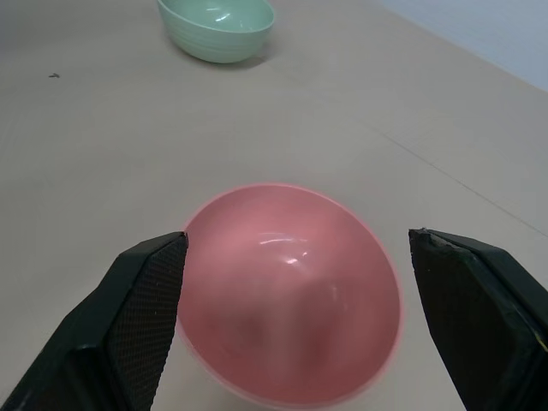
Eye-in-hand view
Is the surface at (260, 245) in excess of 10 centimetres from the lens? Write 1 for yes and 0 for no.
1
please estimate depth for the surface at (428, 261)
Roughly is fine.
I'd estimate 9 centimetres.
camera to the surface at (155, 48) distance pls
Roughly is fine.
Looks like 38 centimetres.
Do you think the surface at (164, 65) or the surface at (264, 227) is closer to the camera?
The closer one is the surface at (264, 227).
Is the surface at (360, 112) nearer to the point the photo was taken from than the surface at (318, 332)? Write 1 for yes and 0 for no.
0
